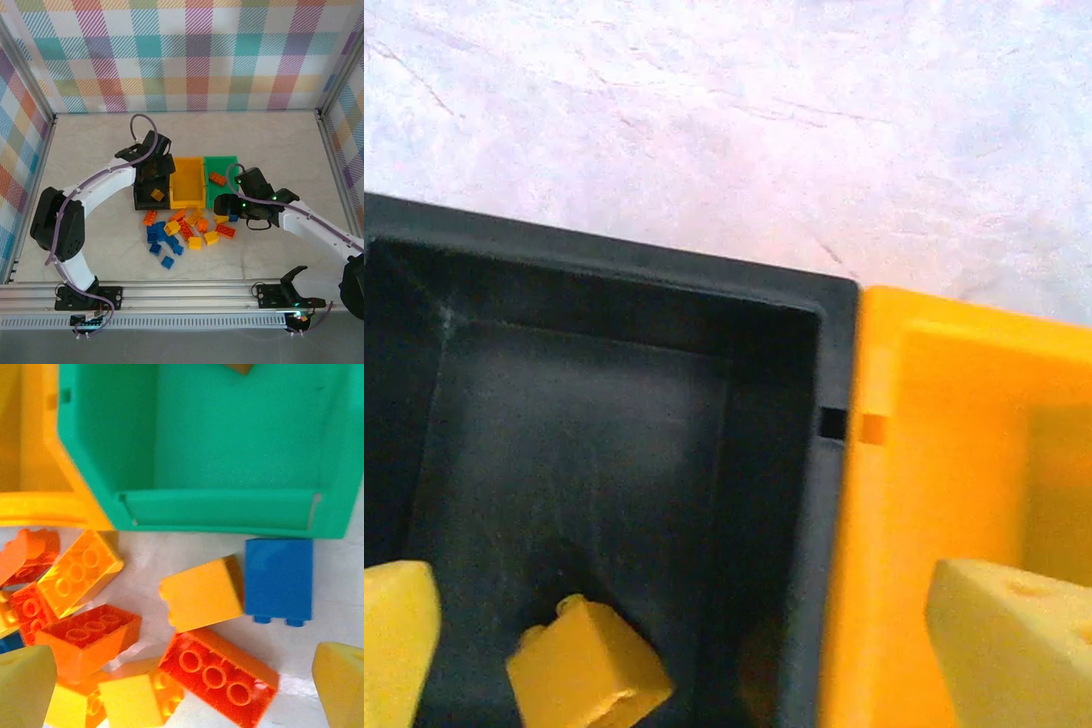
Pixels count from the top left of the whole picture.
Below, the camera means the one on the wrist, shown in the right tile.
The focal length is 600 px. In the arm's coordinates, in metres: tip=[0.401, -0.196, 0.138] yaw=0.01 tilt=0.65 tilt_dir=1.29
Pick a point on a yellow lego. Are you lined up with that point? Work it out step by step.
Yellow lego: at (588, 685)
Spot straight below the gripper: (608, 524)
Offset right in the picture ≈ -0.008 m
Offset up in the picture ≈ -0.039 m
Picture right, in the arm's axes = (cos(yaw), sin(yaw)) = (cos(0.01), sin(0.01)) = (1.000, 0.010)
Picture up, in the arm's axes = (-sin(yaw), cos(yaw)) = (-0.010, 1.000)
Move = offset right · picture right + offset up · picture up = -0.008 · (1.000, 0.010) + (-0.039) · (-0.010, 1.000) = (-0.008, -0.039) m
New position = tip + move = (0.401, -0.196) + (-0.008, -0.039) = (0.393, -0.235) m
Distance to move = √((-0.008)² + (-0.039)²) = 0.040 m
Lined up (within 0.02 m)? 0.040 ≥ 0.02, so no
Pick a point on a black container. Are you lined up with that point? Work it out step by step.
Black container: at (548, 395)
Spot straight below the gripper: (608, 524)
Offset right in the picture ≈ -0.021 m
Offset up in the picture ≈ 0.043 m
Picture right, in the arm's axes = (cos(yaw), sin(yaw)) = (cos(0.01), sin(0.01)) = (1.000, 0.010)
Picture up, in the arm's axes = (-sin(yaw), cos(yaw)) = (-0.010, 1.000)
Move = offset right · picture right + offset up · picture up = -0.021 · (1.000, 0.010) + 0.043 · (-0.010, 1.000) = (-0.021, 0.043) m
New position = tip + move = (0.401, -0.196) + (-0.021, 0.043) = (0.380, -0.153) m
Distance to move = √((-0.021)² + 0.043²) = 0.048 m
Lined up (within 0.02 m)? 0.048 ≥ 0.02, so no
